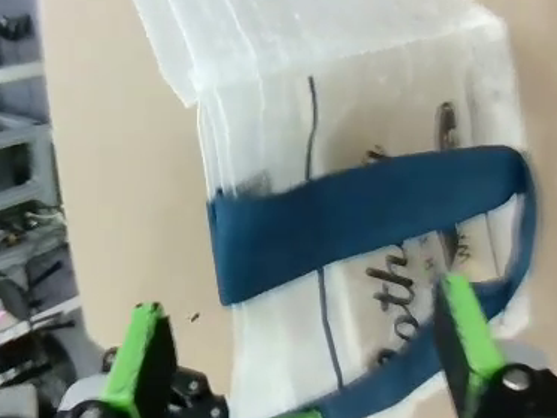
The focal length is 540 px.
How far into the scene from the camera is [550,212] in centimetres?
37.7

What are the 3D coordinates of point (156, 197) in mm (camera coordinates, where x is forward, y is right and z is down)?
(693, -158, -14)

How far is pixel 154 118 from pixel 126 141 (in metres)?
0.074

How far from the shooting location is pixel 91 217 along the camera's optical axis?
81.7 cm

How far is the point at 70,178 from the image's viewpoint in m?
0.834

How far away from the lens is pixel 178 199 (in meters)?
0.663

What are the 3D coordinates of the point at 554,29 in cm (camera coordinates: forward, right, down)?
(34.0, 19.9, -12.3)

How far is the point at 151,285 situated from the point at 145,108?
0.821 feet

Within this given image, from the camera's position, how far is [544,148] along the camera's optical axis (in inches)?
14.50

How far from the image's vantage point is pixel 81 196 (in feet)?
2.696

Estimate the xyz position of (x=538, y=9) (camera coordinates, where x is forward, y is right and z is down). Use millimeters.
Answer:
(343, 189, -138)

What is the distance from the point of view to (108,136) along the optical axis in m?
0.734

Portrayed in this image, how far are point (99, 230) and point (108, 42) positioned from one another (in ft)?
0.951

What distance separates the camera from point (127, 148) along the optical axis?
0.708m

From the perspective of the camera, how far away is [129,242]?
76.0 centimetres
